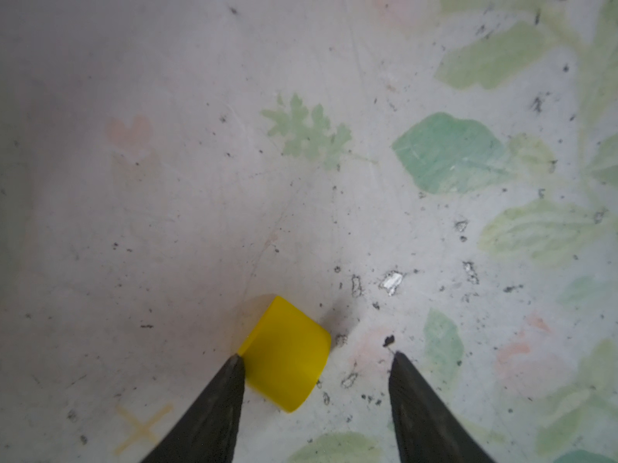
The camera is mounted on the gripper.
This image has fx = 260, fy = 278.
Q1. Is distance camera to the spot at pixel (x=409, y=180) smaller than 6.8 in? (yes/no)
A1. Yes.

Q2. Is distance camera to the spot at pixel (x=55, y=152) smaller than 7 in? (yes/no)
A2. Yes.

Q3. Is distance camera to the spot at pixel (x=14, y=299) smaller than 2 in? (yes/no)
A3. No.

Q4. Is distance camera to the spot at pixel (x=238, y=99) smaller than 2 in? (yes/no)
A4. No.

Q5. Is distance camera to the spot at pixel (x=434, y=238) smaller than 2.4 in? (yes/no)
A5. No.

